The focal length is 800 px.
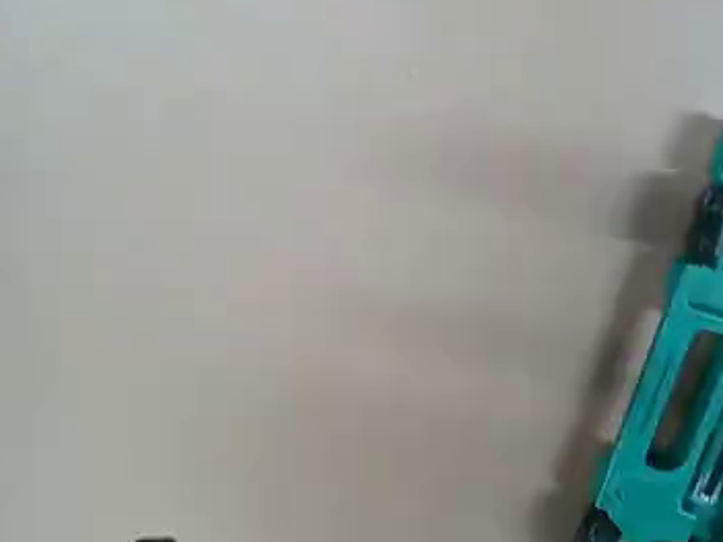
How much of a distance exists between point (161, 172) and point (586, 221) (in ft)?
0.85

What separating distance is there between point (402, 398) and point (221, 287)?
0.14m

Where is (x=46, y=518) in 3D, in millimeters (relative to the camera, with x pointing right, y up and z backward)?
(-209, -166, -557)

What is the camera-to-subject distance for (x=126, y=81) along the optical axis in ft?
1.57

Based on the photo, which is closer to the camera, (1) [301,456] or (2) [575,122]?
(2) [575,122]

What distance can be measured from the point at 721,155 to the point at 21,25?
411 mm

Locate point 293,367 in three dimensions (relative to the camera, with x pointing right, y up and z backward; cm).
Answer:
(-4.3, -6.3, -52.5)

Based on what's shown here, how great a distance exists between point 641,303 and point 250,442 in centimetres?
27.4

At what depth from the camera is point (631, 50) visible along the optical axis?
46.5 cm

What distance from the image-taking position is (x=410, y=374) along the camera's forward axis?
20.63 inches

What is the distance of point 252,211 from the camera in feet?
1.63

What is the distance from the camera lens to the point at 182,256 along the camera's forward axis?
0.51 meters

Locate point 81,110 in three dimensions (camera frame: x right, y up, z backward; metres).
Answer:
(-0.159, 0.092, -0.484)

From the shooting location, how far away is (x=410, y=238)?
499 millimetres

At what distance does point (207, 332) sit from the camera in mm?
519

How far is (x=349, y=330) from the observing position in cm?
51.7

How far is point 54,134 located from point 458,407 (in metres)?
0.30

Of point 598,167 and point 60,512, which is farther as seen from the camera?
point 60,512

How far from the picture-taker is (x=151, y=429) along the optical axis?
53.8 centimetres

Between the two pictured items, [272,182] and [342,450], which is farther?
[342,450]

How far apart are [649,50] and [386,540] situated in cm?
36.9
